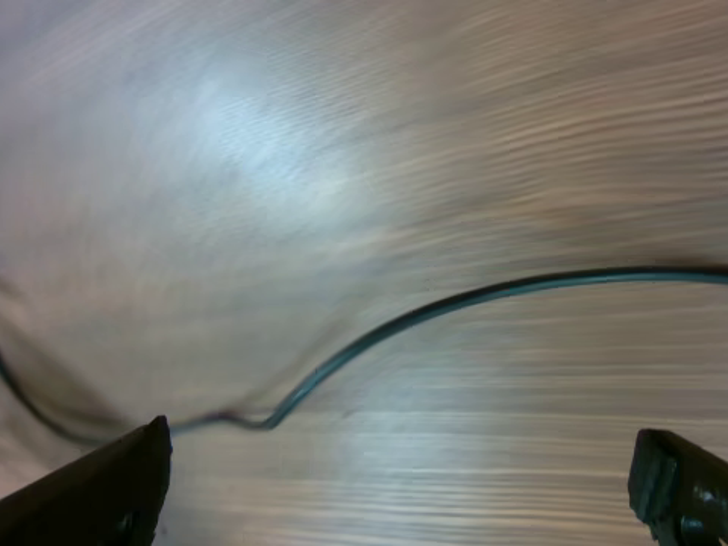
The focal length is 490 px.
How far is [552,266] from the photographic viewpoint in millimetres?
196

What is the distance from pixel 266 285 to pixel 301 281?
0.074 feet

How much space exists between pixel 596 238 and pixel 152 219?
0.759ft

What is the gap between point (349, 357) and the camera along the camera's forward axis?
0.842 feet

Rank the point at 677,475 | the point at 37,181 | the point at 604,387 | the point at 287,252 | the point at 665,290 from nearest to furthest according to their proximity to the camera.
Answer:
the point at 677,475
the point at 665,290
the point at 604,387
the point at 287,252
the point at 37,181

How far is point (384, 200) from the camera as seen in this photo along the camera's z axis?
0.722ft

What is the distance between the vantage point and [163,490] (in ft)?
0.315

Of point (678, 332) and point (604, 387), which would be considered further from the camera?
point (604, 387)

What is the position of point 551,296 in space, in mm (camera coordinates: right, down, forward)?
(79, 10, 201)

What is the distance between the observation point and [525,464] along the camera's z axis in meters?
0.233

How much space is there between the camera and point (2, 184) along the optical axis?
0.331m

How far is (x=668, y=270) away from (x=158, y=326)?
27.7cm

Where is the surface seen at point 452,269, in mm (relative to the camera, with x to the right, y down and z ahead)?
(40, -2, 216)

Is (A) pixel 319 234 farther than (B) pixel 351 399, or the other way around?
(B) pixel 351 399

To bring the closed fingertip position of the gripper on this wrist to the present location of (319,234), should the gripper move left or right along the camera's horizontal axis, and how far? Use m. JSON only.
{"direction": "left", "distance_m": 0.029}

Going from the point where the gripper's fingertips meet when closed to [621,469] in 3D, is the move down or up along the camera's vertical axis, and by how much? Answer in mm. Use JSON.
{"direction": "down", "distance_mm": 54}

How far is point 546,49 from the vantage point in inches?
6.79

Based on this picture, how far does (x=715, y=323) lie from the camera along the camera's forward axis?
176 millimetres

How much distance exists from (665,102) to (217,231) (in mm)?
213

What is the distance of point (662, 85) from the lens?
160 millimetres

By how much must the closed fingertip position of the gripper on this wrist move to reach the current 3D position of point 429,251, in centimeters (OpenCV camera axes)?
(2.1, -4.4, 12.3)

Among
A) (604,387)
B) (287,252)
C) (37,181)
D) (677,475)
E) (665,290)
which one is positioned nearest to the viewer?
(677,475)

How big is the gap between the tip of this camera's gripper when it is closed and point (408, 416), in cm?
16.4

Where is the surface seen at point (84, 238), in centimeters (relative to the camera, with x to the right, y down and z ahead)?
(-16.9, -2.1, 31.4)

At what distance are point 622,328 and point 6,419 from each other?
0.474m

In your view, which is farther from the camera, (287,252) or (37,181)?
(37,181)
